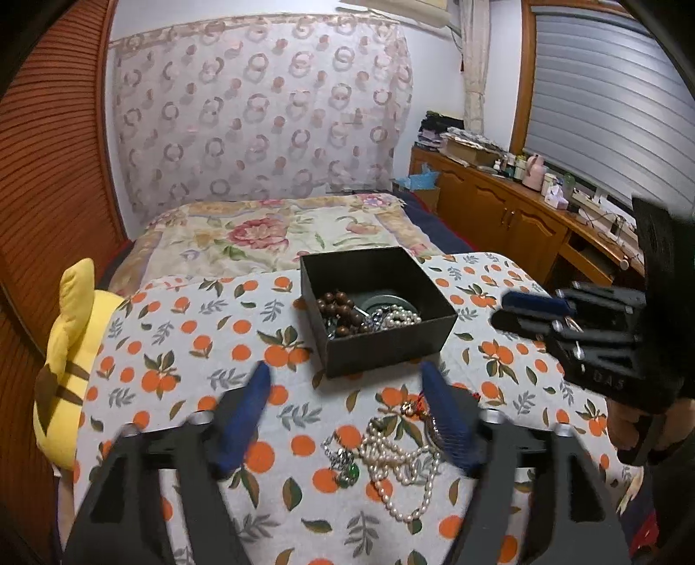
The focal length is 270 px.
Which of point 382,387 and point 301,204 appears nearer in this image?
point 382,387

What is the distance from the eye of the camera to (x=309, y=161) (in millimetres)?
1868

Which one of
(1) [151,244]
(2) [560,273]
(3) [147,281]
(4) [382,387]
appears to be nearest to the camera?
(4) [382,387]

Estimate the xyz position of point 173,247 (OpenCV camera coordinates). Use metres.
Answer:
(-0.671, -0.189, 0.861)

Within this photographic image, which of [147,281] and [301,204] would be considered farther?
[301,204]

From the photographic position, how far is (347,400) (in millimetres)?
224

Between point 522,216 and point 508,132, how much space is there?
2.871 ft

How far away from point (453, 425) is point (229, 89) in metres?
2.11

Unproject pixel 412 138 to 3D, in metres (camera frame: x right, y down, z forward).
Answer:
(0.567, -1.371, 1.990)

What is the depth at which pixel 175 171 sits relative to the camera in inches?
59.99

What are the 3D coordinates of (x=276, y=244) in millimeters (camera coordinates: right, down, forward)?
(-270, -194, 978)

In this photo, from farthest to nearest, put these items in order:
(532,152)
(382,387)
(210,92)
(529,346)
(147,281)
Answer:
1. (532,152)
2. (210,92)
3. (147,281)
4. (529,346)
5. (382,387)

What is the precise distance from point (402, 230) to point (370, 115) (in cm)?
127.2

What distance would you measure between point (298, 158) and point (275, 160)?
18.2 cm

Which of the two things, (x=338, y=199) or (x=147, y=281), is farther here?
(x=338, y=199)

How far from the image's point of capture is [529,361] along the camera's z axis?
0.27 meters

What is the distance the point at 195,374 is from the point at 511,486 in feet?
0.86

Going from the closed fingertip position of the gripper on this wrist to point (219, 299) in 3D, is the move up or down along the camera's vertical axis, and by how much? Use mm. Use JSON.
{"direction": "up", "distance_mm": 30}

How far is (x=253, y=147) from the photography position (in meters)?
1.66

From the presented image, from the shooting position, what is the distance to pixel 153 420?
17.7 cm

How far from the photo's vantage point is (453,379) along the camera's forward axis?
0.810ft

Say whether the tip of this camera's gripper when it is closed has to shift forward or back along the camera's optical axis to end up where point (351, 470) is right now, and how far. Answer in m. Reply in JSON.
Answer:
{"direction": "forward", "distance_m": 0.043}

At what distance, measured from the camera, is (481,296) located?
358 millimetres

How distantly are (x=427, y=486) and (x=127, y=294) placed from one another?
2.869 ft

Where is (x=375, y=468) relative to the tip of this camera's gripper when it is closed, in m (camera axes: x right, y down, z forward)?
(0.022, 0.095, 0.041)

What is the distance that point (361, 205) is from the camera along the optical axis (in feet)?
4.38

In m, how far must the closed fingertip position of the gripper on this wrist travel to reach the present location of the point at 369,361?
0.11
